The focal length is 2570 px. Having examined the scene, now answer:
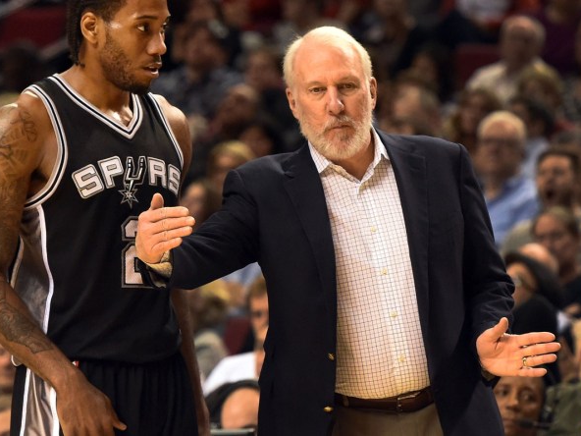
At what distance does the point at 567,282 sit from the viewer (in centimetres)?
1354

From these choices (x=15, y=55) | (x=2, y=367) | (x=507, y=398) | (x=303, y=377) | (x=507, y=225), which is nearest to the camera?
(x=303, y=377)

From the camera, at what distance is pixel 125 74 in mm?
6657

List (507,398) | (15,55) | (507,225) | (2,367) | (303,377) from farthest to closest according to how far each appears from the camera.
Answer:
(15,55) → (507,225) → (2,367) → (507,398) → (303,377)

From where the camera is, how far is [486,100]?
1613cm

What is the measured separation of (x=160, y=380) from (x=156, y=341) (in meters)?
0.13

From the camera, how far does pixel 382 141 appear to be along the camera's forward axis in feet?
22.3

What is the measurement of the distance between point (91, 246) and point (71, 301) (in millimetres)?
150

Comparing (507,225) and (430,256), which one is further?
(507,225)

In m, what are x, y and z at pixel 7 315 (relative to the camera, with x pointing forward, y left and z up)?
(6.35, 0.70, -0.24)

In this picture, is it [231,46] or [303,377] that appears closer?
[303,377]

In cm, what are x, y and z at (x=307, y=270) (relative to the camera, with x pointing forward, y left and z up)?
(641, -4, -13)

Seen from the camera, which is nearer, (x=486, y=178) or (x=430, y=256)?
(x=430, y=256)

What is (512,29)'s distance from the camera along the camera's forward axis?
17575mm

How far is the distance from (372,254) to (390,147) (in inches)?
15.4

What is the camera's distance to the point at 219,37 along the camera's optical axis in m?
20.0

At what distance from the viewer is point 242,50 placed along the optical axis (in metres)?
20.5

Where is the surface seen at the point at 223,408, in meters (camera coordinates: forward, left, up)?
(11.08, 0.29, -0.82)

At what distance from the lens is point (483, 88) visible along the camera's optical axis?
644 inches

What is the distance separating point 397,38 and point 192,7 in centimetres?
194

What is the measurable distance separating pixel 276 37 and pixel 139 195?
13918mm

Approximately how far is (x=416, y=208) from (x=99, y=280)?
83 centimetres

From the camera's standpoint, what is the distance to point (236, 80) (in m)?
19.5
